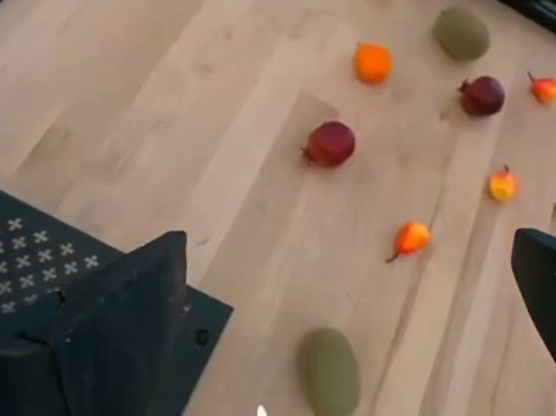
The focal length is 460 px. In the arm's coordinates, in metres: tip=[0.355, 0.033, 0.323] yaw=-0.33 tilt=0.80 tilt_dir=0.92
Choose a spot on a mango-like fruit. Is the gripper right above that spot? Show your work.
Mango-like fruit: at (326, 358)
Spot straight below the gripper: (230, 315)
Error right in the picture ≈ 0.094 m
Error up in the picture ≈ -0.024 m
Picture right, in the arm's axes = (cos(yaw), sin(yaw)) = (cos(-0.33), sin(-0.33)) = (0.946, -0.324)
Picture up, in the arm's axes = (-sin(yaw), cos(yaw)) = (0.324, 0.946)
Move = error right × picture right + error up × picture up = 0.094 × (0.946, -0.324) + (-0.024) × (0.324, 0.946) = (0.081, -0.053) m
Target = tip + move = (0.355, 0.033) + (0.081, -0.053) = (0.436, -0.020) m
Length of the move = √(0.081² + (-0.053)²) = 0.097 m
Lined up (within 0.02 m)? 0.097 ≥ 0.02, so no
